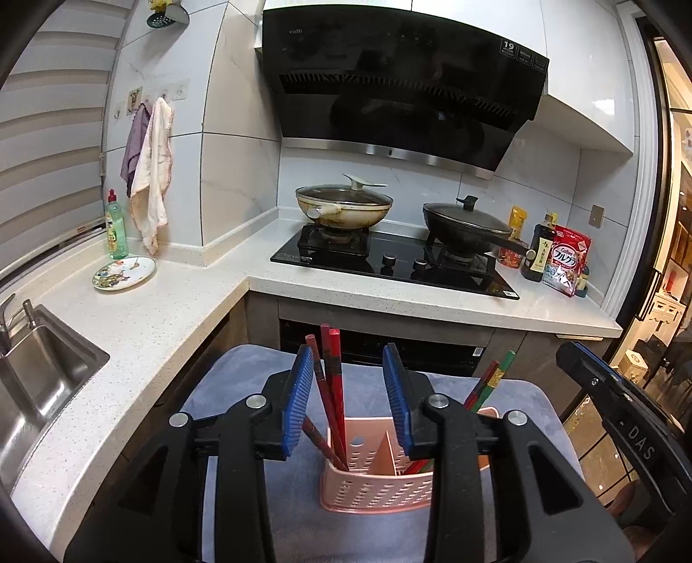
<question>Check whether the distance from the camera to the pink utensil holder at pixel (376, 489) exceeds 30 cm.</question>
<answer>Nope</answer>
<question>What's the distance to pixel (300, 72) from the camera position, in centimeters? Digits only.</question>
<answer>64.4</answer>
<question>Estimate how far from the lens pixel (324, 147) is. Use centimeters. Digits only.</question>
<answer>98.8</answer>
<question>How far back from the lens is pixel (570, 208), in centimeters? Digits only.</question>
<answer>97.6</answer>
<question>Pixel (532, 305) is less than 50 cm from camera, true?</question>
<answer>Nope</answer>
